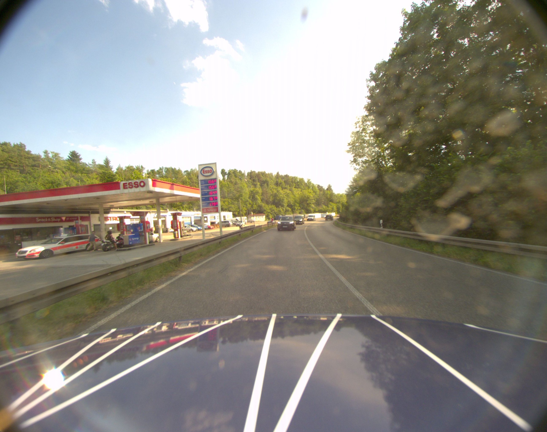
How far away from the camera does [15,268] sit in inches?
449

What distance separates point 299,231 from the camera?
20.3 m

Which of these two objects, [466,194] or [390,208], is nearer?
[466,194]

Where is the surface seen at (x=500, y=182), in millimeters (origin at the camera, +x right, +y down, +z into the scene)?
(7931, -1231, 6736)

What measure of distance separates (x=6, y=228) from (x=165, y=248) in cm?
1517

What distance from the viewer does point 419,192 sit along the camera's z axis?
10.4 m

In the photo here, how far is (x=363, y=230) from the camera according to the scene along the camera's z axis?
1624 centimetres

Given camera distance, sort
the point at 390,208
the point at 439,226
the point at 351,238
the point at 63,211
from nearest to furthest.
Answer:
the point at 439,226, the point at 351,238, the point at 390,208, the point at 63,211

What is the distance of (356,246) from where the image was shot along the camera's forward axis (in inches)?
417

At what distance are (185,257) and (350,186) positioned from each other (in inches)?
2061

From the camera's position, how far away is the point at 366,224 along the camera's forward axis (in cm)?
2118

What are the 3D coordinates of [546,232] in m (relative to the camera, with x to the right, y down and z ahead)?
(8.80, 0.46, 6.22)

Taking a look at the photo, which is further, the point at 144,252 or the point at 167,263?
the point at 144,252

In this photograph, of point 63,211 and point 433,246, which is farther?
point 63,211

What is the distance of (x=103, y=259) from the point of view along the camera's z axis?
12498mm

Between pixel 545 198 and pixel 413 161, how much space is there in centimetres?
1156

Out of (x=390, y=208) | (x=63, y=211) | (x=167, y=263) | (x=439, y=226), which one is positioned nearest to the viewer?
(x=167, y=263)

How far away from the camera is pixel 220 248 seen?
1007cm

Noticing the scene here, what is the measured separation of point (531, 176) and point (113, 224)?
3736 centimetres

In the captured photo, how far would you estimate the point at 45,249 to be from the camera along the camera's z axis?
14.1 m

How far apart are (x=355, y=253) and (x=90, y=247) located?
21055 millimetres

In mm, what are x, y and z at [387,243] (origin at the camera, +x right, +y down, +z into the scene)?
(6687, 1477, 11368)

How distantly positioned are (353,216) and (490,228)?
15.7 metres
